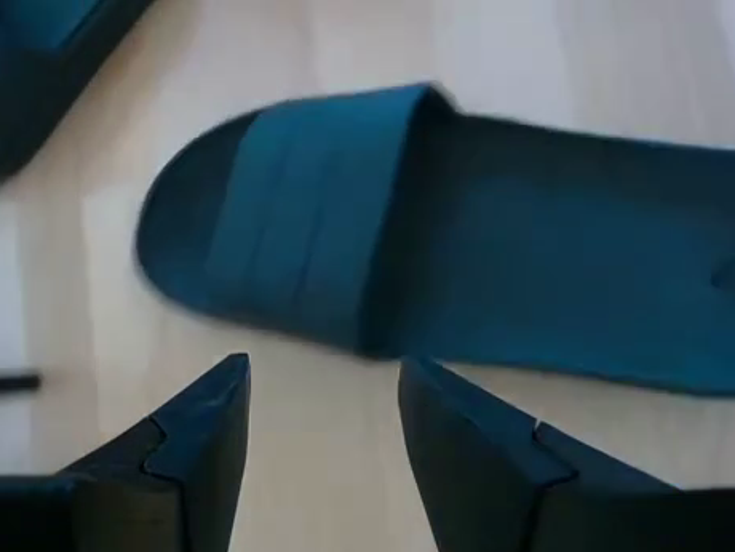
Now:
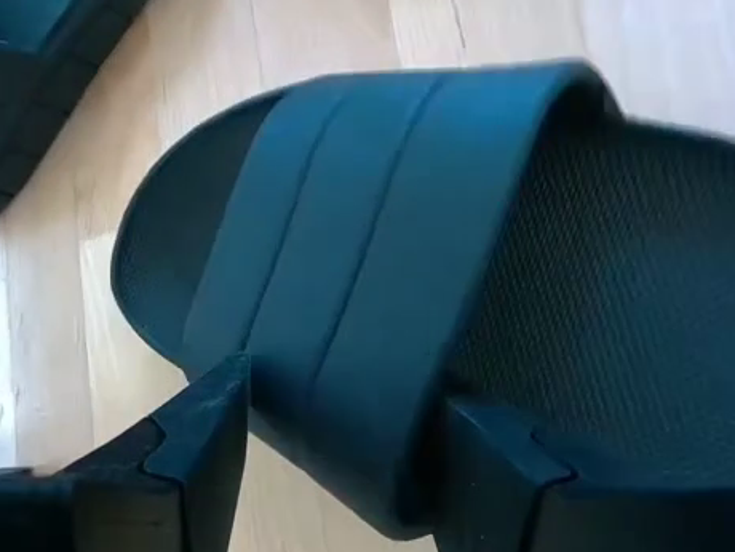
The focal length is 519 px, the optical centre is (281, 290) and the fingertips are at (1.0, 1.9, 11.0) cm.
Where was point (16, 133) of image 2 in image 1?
[35, 114]
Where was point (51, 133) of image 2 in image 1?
[60, 114]
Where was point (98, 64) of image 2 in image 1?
[100, 62]
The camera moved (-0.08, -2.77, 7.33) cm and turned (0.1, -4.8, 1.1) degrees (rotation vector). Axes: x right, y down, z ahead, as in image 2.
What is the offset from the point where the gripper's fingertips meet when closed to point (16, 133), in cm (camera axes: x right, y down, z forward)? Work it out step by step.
Same point in image 1: (35, 114)
Lens distortion: small
Corrected for the turn = (35, 114) rotated by (-0.1, 4.8, -1.1) degrees = (83, 125)
Disparity in x = 83 - 16 = 67 px
Pixels from centre = 83 - 281 = -198 px
Depth = (focal length * move right - pixels from centre * move ahead) / disparity = (519 * (-0.08) - (-198) * 7.33) / 67 = (-41.52 - (-1451.34)) / 67 = 1409.82 / 67 = 21.0 cm
Right of the camera = (x - centre x) * depth / focal length = (16 - 281) * 21.0 / 519 = -10.7 cm
Down from the camera = (y - centre y) * depth / focal length = (133 - 290) * 21.0 / 519 = -6.4 cm
Offset = (right, down, depth) - fingertips = (-10.7, -6.4, 21.0) - (1.0, 1.9, 11.0) = (-11.7, -8.3, 10.0) cm
Between the fingers? no
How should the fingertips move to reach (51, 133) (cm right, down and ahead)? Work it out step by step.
Same point in image 1: (60, 114)
Lens distortion: small
Corrected for the turn = (60, 114) rotated by (-0.1, 4.8, -1.1) degrees = (107, 124)
Disparity in x = 107 - 51 = 56 px
Pixels from centre = 107 - 281 = -174 px
Depth = (focal length * move right - pixels from centre * move ahead) / disparity = (519 * (-0.08) - (-174) * 7.33) / 56 = (-41.52 - (-1275.42)) / 56 = 1233.9 / 56 = 22.0 cm
Right of the camera = (x - centre x) * depth / focal length = (51 - 281) * 22.0 / 519 = -9.7 cm
Down from the camera = (y - centre y) * depth / focal length = (133 - 290) * 22.0 / 519 = -6.7 cm
Offset = (right, down, depth) - fingertips = (-9.7, -6.7, 22.0) - (1.0, 1.9, 11.0) = (-10.7, -8.6, 11.0) cm
Between the fingers? no
